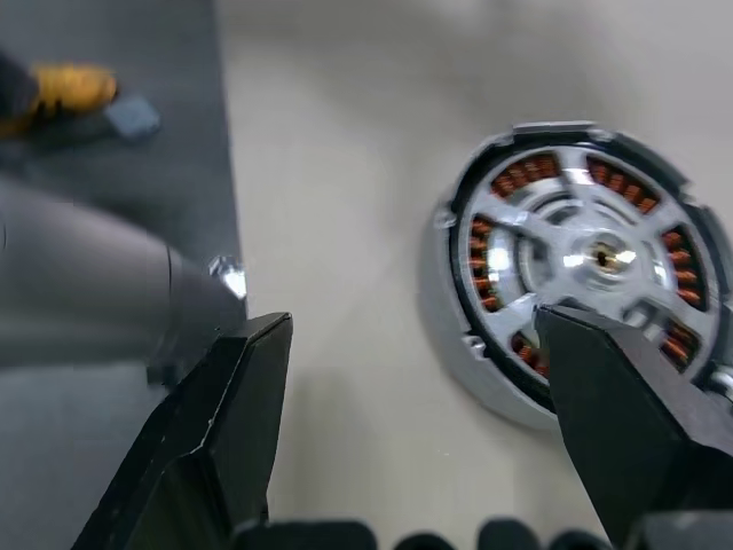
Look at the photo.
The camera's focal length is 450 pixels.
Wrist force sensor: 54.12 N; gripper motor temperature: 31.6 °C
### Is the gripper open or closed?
Open

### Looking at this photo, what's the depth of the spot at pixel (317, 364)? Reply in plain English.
13.0cm, roughly.

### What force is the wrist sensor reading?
The wrist force sensor reads 54.12 N.

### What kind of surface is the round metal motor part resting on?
A smooth, pale surface

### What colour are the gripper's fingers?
Black

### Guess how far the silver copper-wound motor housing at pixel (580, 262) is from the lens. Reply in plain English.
Close to 12.6cm.

